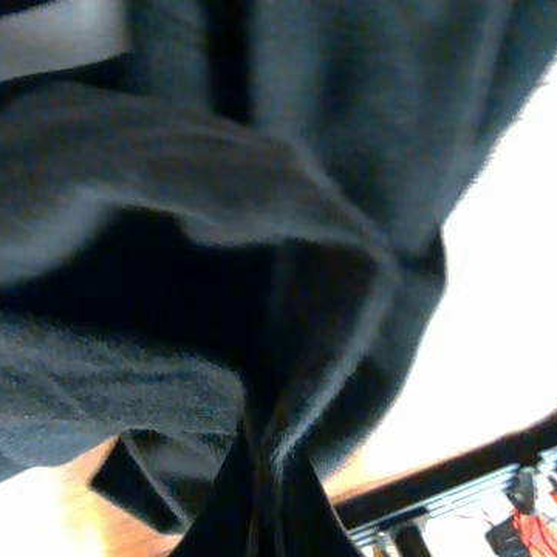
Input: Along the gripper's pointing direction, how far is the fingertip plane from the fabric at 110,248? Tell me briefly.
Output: Close to 0.056 m.
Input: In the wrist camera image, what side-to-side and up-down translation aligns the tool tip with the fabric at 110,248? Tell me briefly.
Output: 0.043 m left and 0.020 m up to line up with the fabric at 110,248.
